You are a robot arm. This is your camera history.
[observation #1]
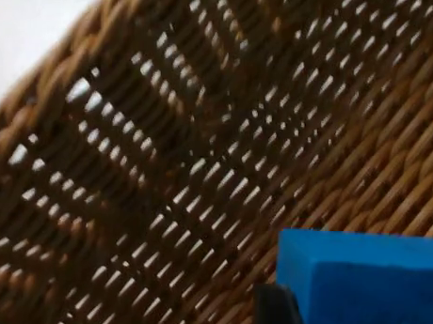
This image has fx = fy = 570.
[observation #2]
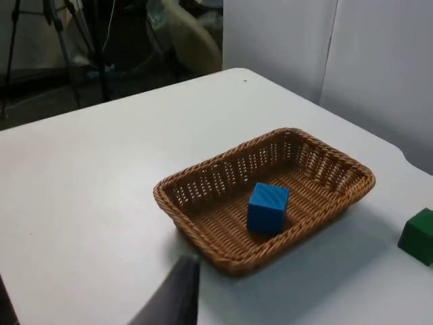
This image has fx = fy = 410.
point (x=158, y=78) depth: 2696 mm
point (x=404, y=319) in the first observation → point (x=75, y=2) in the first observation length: 406 mm
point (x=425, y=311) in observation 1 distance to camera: 100 mm
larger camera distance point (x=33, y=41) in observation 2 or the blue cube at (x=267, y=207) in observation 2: point (x=33, y=41) in observation 2
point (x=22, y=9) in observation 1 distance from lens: 453 mm
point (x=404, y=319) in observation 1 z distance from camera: 100 mm
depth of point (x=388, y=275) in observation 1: 102 mm
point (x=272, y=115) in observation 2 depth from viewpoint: 905 mm
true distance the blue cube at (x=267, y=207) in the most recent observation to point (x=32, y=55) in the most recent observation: 2199 mm
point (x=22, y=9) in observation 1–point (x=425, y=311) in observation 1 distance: 427 mm
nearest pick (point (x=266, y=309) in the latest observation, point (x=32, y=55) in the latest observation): point (x=266, y=309) in the latest observation
